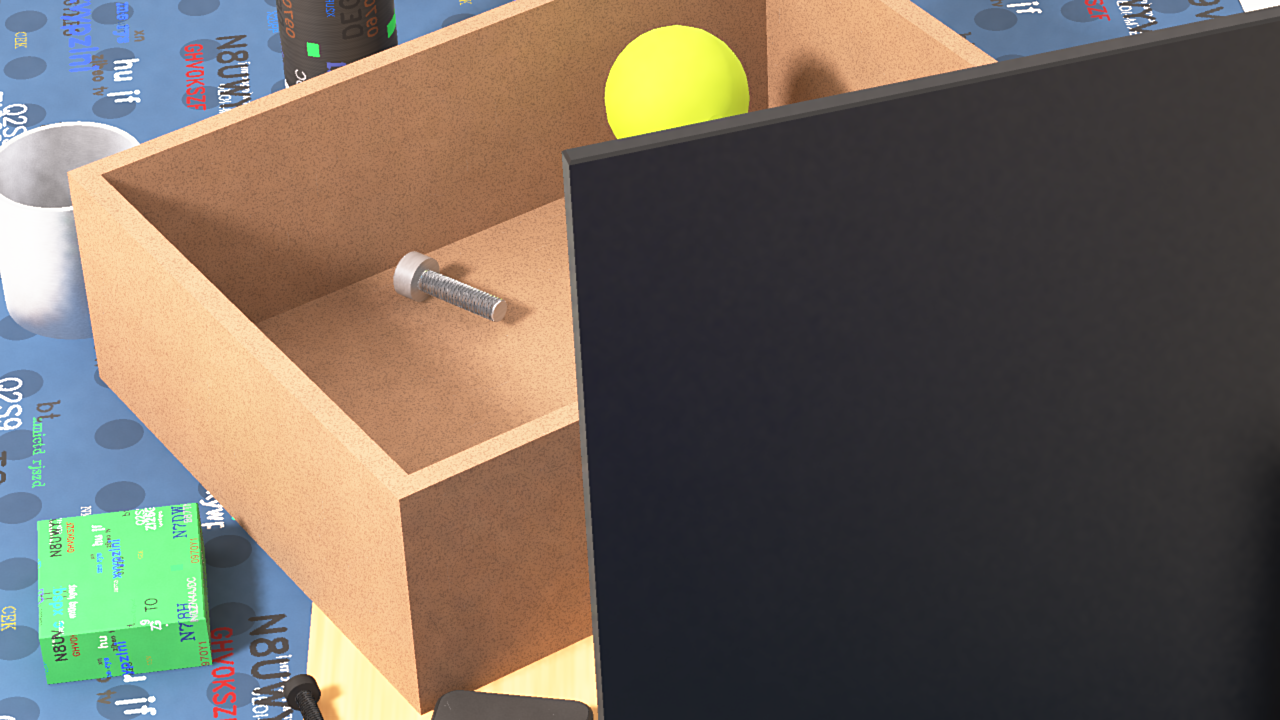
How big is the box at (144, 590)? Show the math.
Real span ≈ 7.3 cm
Endpoints: (39, 603), (206, 583)
Span in pixels = √((206 − 39)² + (603 − 583)²) = 168 px
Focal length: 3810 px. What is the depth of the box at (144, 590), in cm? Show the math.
Distance = focal length × real span ÷ span in pixels = 3810 × 7.3 ÷ 168 = 165.6 cm
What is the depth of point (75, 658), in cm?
165.8
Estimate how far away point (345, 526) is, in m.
1.63
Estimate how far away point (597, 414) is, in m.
1.19
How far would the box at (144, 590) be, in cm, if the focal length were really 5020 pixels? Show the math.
Distance = focal length × real span ÷ span in pixels = 5020 × 7.3 ÷ 168 = 218.1 cm
